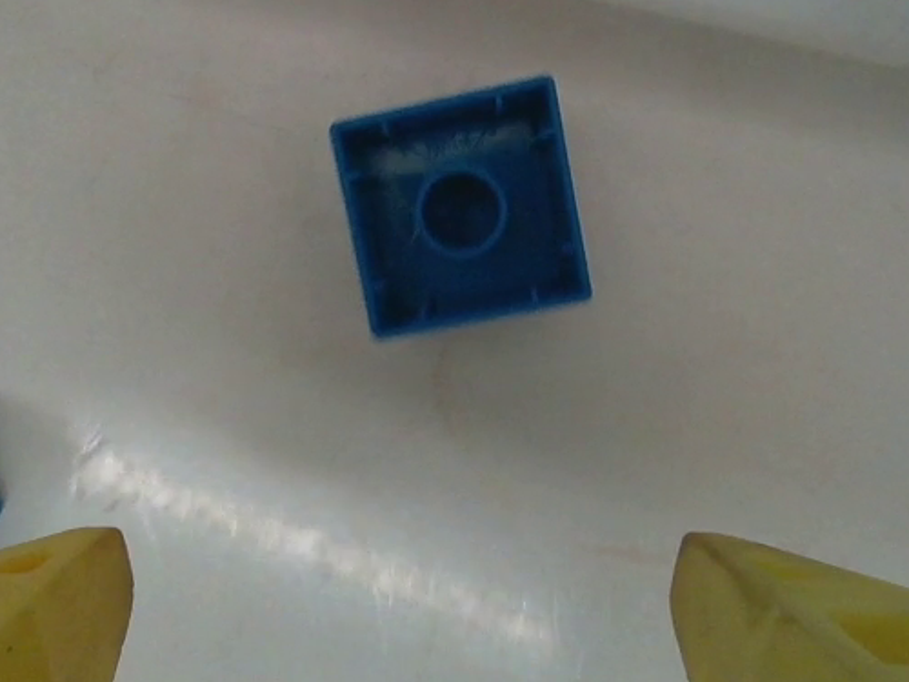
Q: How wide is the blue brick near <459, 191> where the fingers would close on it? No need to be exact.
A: 3 centimetres
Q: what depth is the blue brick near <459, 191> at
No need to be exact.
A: 10 centimetres
